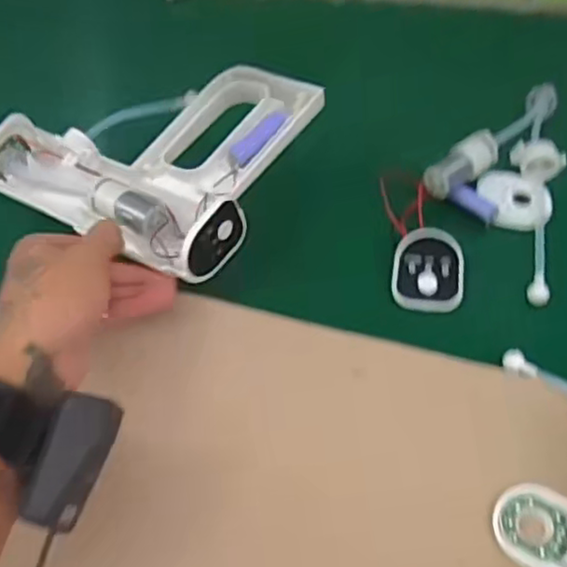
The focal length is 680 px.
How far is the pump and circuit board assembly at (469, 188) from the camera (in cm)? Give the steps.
Edge pixels: (537, 84), (537, 306)
Real span ~ 17.3 cm
Span in pixels = 306 - 84 = 222 px
Distance from the camera = focal length * real span / span in pixels = 680 * 17.3 / 222 = 53.0 cm
